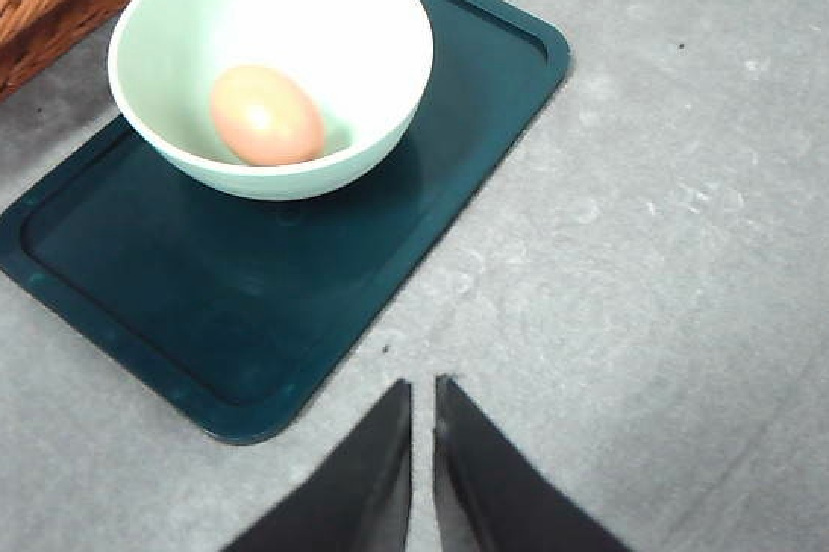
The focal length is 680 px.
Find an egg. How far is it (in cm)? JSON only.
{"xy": [267, 117], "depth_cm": 28.7}
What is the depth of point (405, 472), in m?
0.099
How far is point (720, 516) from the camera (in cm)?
26.4
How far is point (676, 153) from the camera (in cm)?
34.6
